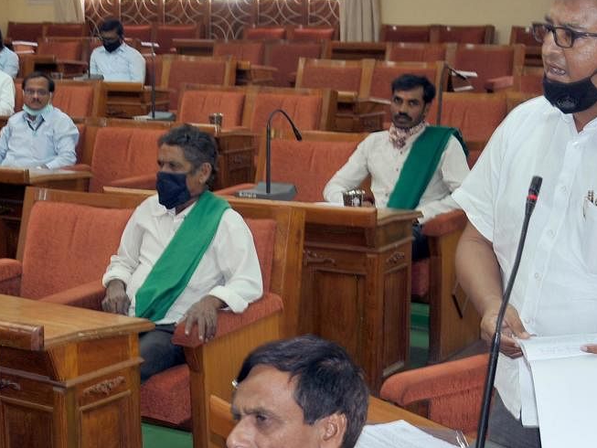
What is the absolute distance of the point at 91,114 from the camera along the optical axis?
666cm

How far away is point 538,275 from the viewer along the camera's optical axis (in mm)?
1684

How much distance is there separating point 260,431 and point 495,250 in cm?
62

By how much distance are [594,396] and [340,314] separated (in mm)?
2380

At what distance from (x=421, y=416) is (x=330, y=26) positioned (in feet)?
37.8

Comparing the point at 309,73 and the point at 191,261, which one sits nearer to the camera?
the point at 191,261

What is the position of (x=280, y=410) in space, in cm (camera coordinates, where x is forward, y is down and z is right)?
(142, 25, -2)

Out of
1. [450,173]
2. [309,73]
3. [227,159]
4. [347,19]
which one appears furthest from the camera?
[347,19]

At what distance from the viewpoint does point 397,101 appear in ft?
15.6

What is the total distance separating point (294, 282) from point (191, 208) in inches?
15.6

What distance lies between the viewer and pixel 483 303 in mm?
1749

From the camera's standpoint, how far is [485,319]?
166cm

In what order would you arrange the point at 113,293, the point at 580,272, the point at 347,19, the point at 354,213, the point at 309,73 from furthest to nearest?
the point at 347,19 > the point at 309,73 > the point at 354,213 > the point at 113,293 > the point at 580,272

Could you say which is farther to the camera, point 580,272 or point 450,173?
point 450,173

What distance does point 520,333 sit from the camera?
1.60m

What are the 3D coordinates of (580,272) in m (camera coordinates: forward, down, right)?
(1.66, 0.07, 0.43)

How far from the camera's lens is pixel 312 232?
12.9 ft

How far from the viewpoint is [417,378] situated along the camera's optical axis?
94.4 inches

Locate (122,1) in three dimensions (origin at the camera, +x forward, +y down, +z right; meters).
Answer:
(14.75, -3.08, -2.44)

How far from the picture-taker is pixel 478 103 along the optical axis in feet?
19.6

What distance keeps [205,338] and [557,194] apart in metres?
1.41

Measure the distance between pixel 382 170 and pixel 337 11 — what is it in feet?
29.6

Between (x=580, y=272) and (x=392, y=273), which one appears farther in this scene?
(x=392, y=273)
